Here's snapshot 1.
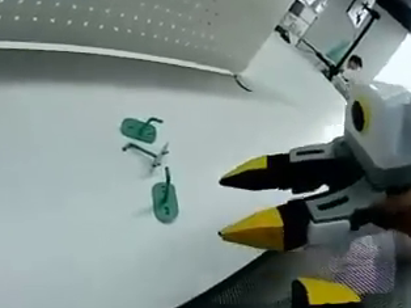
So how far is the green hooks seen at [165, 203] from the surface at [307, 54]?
Straight line: 226.5 cm.

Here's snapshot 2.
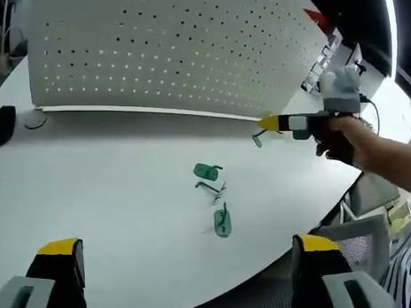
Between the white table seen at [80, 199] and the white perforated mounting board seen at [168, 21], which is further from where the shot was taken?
The white perforated mounting board is farther.

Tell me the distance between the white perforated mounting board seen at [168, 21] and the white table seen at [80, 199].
Roughly 31.7 cm in a straight line.

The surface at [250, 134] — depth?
I'd estimate 51.4 cm.

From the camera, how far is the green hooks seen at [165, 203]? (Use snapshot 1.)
The green hooks seen at [165, 203] sits about 27.9 cm away.

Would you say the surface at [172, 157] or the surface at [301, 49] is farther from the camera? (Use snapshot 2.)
The surface at [301, 49] is deeper.

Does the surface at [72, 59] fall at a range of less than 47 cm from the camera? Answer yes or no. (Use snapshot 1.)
Yes.

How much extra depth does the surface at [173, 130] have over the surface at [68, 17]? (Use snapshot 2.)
About 21.4 cm.

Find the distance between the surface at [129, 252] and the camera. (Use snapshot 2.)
About 19.4 cm from the camera.

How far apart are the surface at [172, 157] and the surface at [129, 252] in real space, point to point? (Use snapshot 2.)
Just about 18.4 cm.

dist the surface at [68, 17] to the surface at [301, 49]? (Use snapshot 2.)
55.1 cm or so.

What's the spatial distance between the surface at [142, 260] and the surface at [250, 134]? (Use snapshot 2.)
42.2 cm or so.

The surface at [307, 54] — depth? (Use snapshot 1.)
214.7 cm, roughly.

